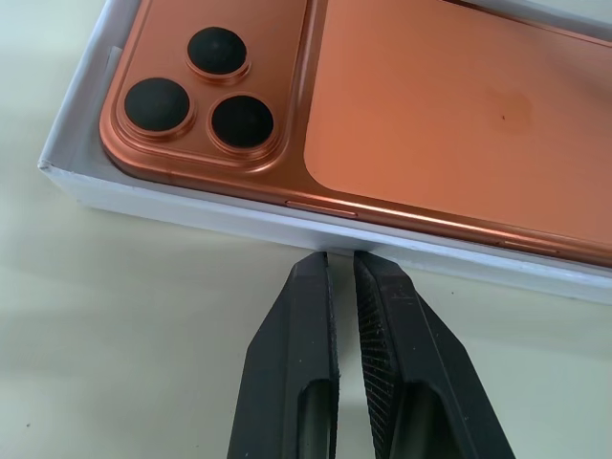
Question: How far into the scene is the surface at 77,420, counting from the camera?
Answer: Close to 83 mm.

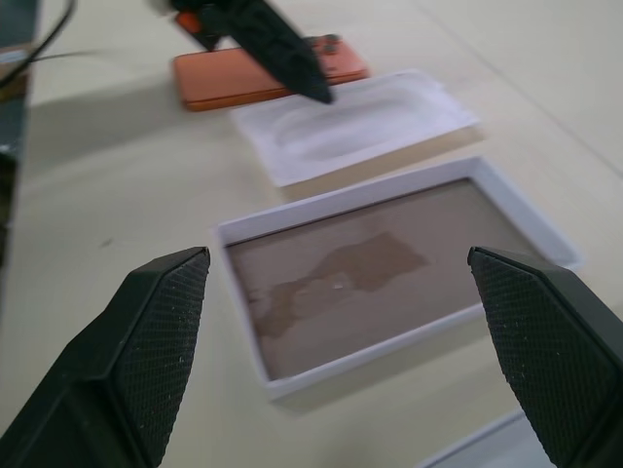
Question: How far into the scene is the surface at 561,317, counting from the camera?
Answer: Close to 66 mm.

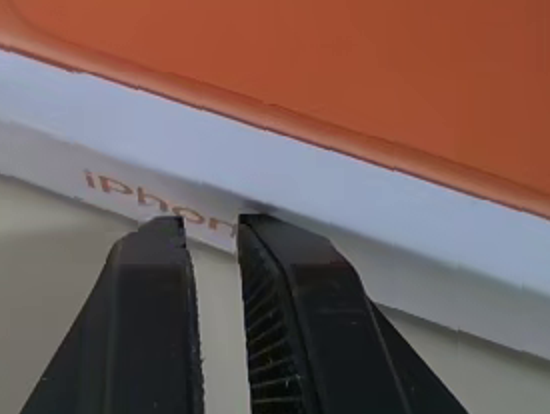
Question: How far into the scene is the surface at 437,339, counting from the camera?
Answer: Close to 120 mm.

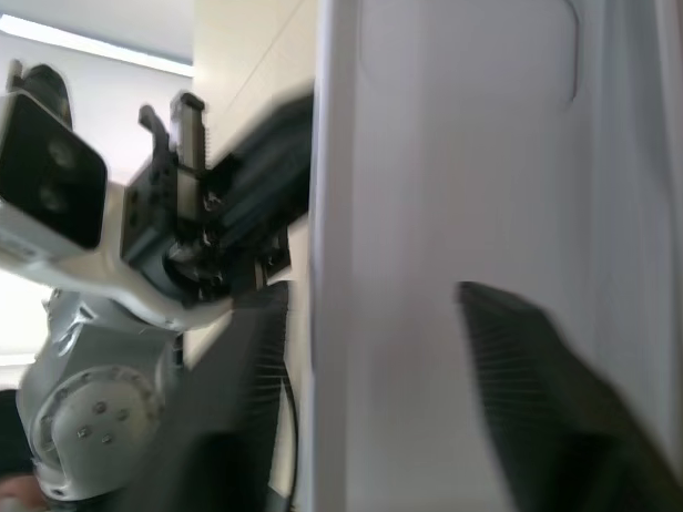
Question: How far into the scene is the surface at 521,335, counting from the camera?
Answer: Close to 75 mm.

